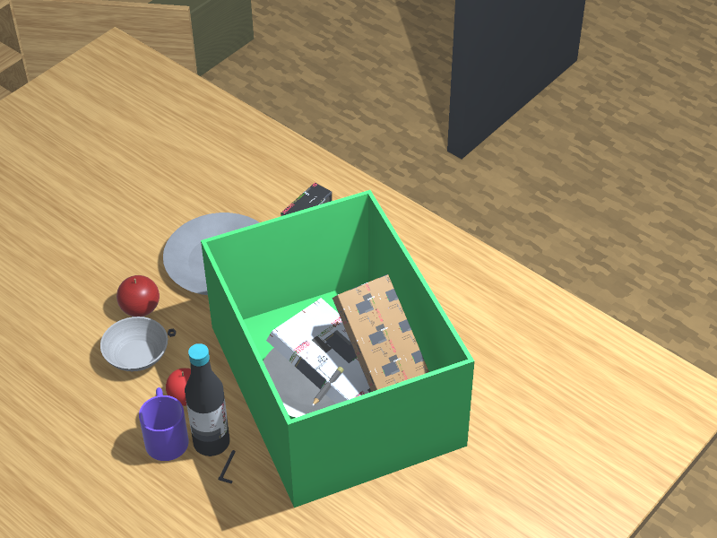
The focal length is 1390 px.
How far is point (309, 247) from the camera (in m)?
2.37
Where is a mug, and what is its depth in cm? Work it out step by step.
Location: (163, 427)
Edges: (156, 389), (170, 459)
Size in the image = √((170 − 156)² + (459 − 389)²) = 71 px
Physical size ≈ 11.3 cm
Distance from the camera = focal length × physical size ÷ size in the image = 1390 × 11.3 ÷ 71 = 221.2 cm
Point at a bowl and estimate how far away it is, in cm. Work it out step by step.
Location: (133, 343)
Edges: (100, 343), (167, 343)
Size in the image = 167 − 100 = 67 px
Physical size ≈ 11.2 cm
Distance from the camera = focal length × physical size ÷ size in the image = 1390 × 11.2 ÷ 67 = 232.4 cm
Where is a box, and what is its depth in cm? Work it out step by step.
Location: (380, 334)
Edges: (352, 346), (408, 322)
Size in the image = √((408 − 352)² + (346 − 322)²) = 61 px
Physical size ≈ 9.8 cm
Distance from the camera = focal length × physical size ÷ size in the image = 1390 × 9.8 ÷ 61 = 223.3 cm
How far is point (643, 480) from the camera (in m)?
2.21
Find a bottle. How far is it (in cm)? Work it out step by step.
Location: (206, 404)
Edges: (186, 402), (224, 396)
Size in the image = √((224 − 186)² + (402 − 396)²) = 38 px
Physical size ≈ 5.9 cm
Distance from the camera = focal length × physical size ÷ size in the image = 1390 × 5.9 ÷ 38 = 215.8 cm
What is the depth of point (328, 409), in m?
2.03
